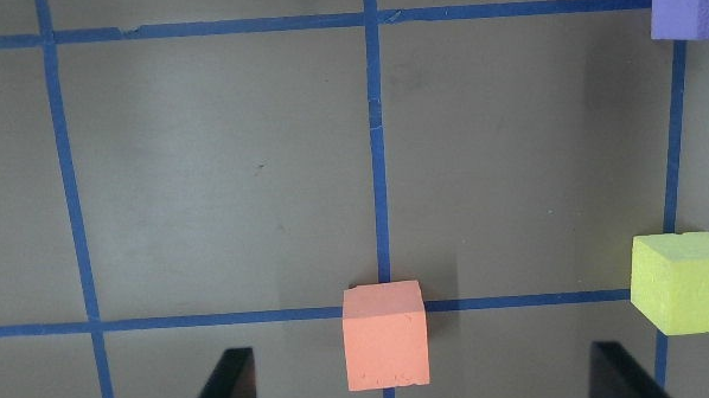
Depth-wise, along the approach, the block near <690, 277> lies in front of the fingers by 0.235m.
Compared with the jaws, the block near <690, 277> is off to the right.
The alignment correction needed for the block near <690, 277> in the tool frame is 0.214m right and 0.055m down.
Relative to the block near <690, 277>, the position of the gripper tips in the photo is lower.
